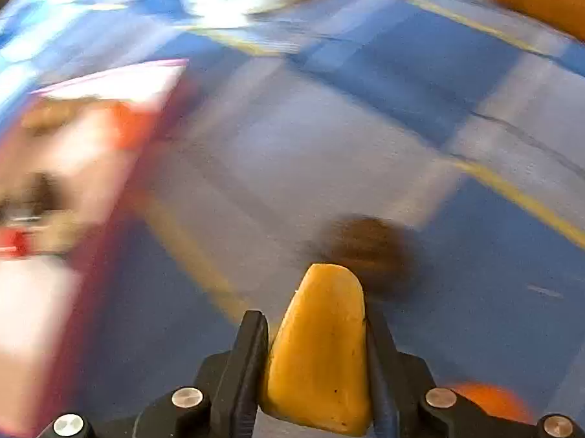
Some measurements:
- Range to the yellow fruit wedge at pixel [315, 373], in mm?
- Approximately 88 mm.
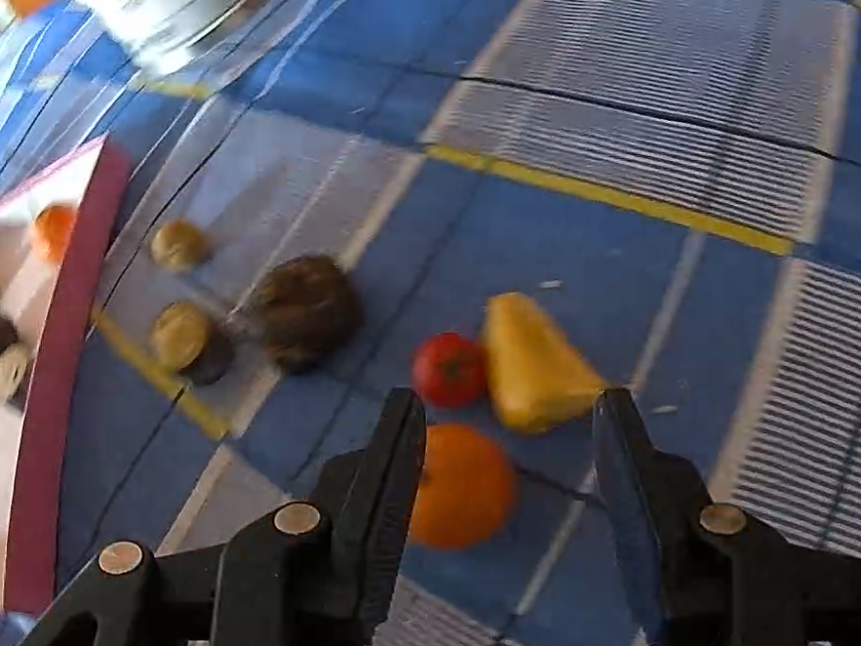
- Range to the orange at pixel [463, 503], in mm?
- Approximately 157 mm.
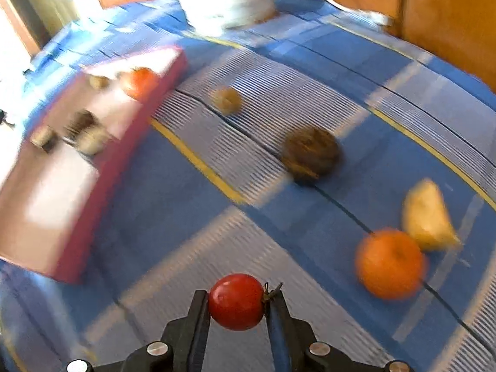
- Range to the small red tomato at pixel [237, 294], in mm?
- Approximately 107 mm.
